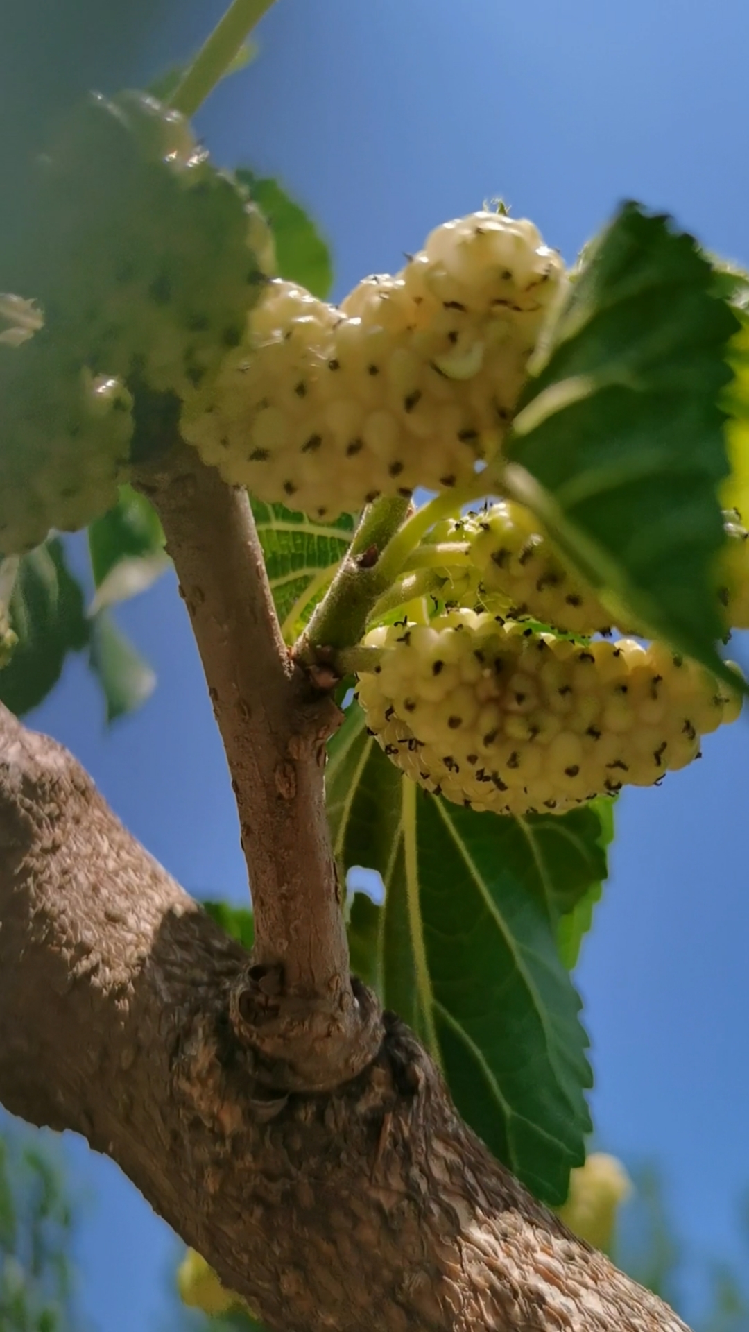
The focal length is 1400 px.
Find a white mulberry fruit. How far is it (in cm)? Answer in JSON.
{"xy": [383, 373], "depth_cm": 7.4}
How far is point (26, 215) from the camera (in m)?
0.070
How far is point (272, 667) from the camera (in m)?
0.097
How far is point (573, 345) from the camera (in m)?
0.068
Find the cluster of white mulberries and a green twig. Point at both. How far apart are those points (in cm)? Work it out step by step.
Cluster of white mulberries: pixel (532, 712), depth ≈ 9.1 cm
Green twig: pixel (354, 583), depth ≈ 9.5 cm
Difference in the image plane ≈ 1.4 cm
Depth difference = 9.5 - 9.1 = 0.4 cm
Total distance = √(difference in the image plane² + depth difference²) = √(1.4² + 0.4²) = 1.5 cm
